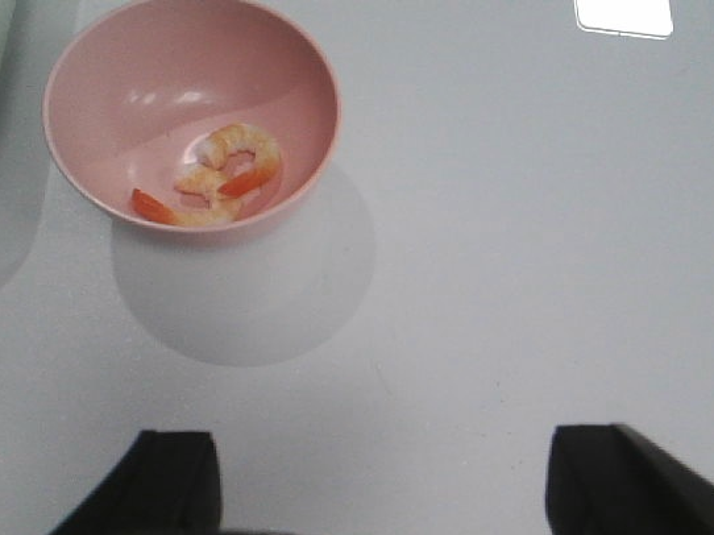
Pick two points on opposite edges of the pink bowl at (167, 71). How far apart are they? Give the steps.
Physical size ≈ 13.2 cm
Edge pixels: (44, 117), (339, 117)
Apparent size = 339 - 44 = 295 px
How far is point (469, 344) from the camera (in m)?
0.337
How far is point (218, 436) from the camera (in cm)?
30.5
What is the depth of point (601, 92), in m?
0.412
